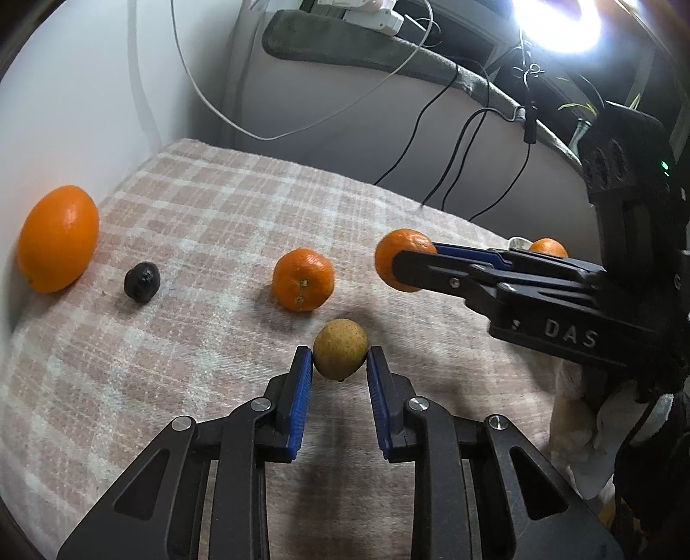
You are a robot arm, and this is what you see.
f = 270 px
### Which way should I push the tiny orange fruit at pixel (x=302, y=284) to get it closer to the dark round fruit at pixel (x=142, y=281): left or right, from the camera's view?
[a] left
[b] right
a

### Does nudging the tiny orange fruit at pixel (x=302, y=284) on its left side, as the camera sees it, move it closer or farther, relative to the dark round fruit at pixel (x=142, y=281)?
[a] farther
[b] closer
a

